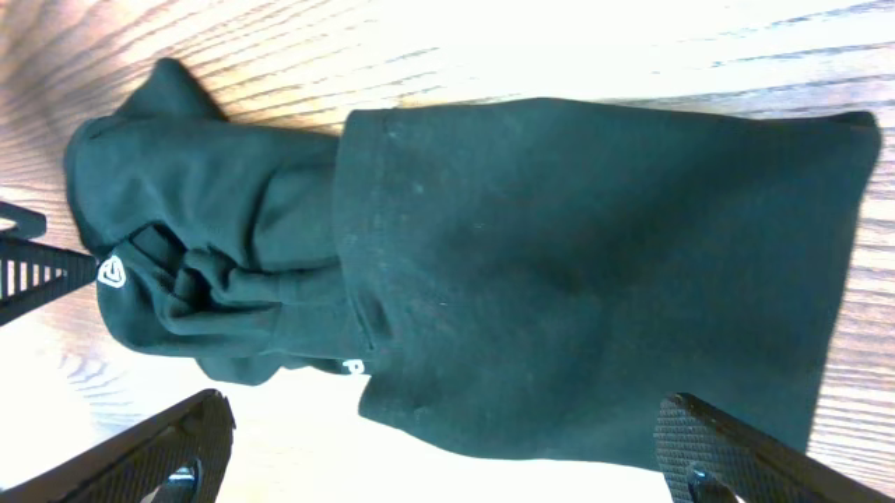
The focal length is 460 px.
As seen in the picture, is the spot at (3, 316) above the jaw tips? yes
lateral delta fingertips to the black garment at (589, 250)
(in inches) 2.2 in to the right
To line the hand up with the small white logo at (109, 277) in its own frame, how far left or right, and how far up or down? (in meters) 0.189 m to the left; 0.048 m down
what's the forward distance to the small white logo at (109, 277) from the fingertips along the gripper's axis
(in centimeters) 15.0 cm
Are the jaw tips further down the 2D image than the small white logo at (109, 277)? yes
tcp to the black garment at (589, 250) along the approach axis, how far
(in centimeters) 9.0 cm
